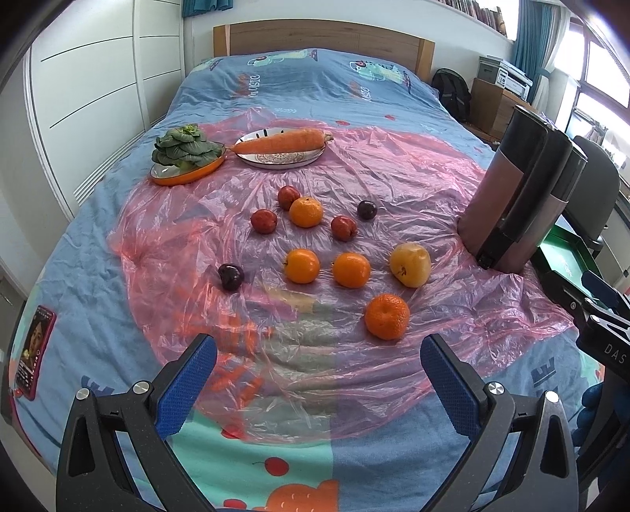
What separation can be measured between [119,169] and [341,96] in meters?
0.914

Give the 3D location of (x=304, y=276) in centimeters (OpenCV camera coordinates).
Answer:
(-1.3, 1.1, 25.6)

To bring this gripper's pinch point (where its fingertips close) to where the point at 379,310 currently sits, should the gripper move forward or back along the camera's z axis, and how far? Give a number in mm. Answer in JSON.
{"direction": "forward", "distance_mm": 91}

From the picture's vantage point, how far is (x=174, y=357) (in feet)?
0.620

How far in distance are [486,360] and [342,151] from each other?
0.452 meters

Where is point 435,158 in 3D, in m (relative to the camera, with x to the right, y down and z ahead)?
(0.293, -0.264, 0.498)

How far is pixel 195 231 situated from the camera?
0.284 metres

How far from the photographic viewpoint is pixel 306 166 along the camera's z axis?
0.429 metres

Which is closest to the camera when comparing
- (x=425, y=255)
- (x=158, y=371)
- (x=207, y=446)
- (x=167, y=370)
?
(x=167, y=370)

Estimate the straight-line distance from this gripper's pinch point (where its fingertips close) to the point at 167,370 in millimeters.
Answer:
80

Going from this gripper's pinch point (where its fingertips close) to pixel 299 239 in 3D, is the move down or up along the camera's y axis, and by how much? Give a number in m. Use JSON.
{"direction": "up", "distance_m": 0.068}

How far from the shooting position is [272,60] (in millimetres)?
871

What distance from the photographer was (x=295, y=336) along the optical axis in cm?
22.3

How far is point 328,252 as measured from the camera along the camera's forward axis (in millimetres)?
292

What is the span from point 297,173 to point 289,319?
27.2 cm

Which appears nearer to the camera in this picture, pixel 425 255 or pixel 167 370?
pixel 167 370

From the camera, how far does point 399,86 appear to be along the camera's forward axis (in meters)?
0.993

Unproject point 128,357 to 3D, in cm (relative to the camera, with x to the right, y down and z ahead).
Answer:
(-20.2, 9.8, 18.8)

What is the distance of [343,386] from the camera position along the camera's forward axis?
19.3 centimetres

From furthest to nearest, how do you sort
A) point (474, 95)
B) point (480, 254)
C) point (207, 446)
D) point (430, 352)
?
point (474, 95), point (480, 254), point (207, 446), point (430, 352)

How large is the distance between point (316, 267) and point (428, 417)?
19.1cm

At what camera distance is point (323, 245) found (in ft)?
0.980

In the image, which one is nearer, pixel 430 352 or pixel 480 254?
pixel 430 352

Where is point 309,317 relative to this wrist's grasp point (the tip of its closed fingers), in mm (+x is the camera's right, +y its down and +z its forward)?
(-6, 16, 106)

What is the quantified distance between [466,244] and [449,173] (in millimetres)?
176

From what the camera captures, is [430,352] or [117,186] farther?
[117,186]

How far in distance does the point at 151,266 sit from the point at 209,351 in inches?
8.62
